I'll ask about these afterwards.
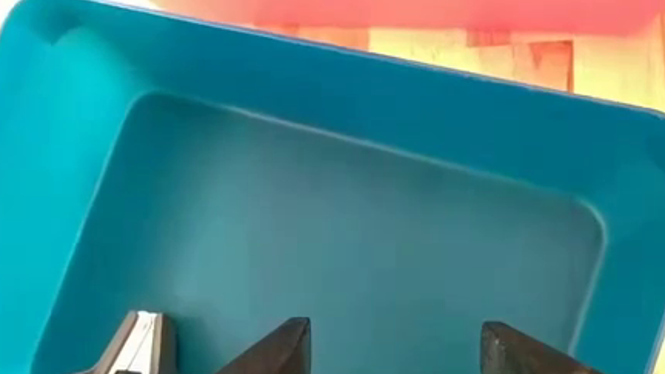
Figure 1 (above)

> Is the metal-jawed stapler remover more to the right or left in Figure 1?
Left
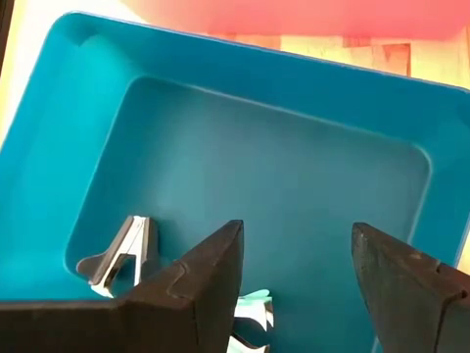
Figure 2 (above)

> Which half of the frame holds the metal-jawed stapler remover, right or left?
Left
